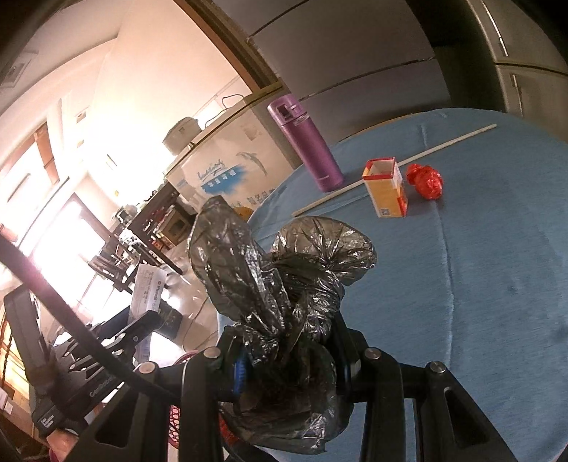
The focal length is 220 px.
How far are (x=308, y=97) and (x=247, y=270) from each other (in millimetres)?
846

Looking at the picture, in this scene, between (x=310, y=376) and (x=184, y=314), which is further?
(x=184, y=314)

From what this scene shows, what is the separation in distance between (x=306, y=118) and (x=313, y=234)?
0.371 meters

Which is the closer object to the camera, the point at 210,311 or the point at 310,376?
the point at 310,376

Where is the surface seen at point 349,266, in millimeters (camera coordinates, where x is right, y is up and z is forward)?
(31, -17, 104)

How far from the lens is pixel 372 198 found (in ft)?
1.059

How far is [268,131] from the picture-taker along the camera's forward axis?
1.006 meters

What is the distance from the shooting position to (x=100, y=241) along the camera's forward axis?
4.126 meters

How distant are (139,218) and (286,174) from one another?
1711mm

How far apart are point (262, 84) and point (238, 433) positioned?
1.827 meters

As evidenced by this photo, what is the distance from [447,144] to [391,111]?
0.371 meters

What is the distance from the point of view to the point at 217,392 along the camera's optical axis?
0.058 metres

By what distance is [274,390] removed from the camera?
7.2 centimetres

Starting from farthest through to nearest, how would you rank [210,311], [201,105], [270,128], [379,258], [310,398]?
[201,105] > [210,311] > [270,128] > [379,258] > [310,398]

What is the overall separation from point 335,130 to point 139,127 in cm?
267.3

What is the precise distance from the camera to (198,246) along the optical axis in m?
0.087

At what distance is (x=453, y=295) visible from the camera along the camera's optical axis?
0.604ft

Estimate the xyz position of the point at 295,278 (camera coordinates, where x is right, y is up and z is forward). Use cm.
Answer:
(0.5, -2.1, 9.8)

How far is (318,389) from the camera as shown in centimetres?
6.7

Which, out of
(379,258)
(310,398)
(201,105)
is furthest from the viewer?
(201,105)

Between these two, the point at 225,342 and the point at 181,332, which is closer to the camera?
the point at 225,342

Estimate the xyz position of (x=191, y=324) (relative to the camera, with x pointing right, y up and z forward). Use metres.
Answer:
(-0.710, -0.694, 1.490)

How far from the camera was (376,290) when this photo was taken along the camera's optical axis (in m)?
0.252
